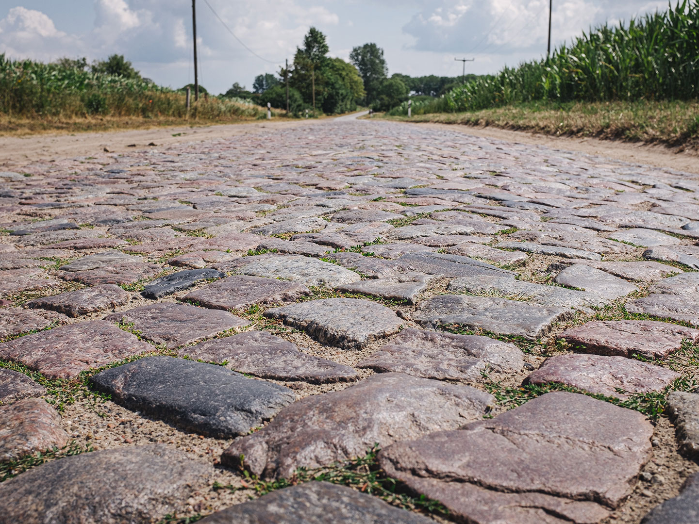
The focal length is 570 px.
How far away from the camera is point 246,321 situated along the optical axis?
1882 millimetres

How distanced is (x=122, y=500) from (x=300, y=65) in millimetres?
59796

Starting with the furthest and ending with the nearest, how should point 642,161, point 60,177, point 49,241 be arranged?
point 642,161
point 60,177
point 49,241

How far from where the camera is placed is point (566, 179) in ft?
17.8

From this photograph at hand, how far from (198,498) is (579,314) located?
1414 millimetres

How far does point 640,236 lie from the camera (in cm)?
318

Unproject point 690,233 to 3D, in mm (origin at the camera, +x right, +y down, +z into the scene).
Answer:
(1953, -163, 3301)

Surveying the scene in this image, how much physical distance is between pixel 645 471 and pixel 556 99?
624 inches

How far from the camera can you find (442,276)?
2.34 m

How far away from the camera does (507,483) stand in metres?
1.03

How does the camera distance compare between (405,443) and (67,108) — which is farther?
(67,108)

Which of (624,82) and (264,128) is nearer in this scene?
(624,82)

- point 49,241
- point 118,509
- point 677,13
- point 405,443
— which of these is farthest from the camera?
point 677,13

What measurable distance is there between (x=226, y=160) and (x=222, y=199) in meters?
2.90

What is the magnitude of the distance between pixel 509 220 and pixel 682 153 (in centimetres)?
568

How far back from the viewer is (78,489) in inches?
39.5

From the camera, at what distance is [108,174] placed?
5.78 m

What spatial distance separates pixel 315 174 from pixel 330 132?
721 cm

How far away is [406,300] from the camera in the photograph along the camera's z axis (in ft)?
6.79

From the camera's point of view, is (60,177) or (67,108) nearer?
(60,177)

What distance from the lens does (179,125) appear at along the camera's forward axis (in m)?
16.6

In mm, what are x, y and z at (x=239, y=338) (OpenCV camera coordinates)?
(-335, 233, 1725)

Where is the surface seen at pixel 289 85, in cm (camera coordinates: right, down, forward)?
(-620, -1821, 5864)
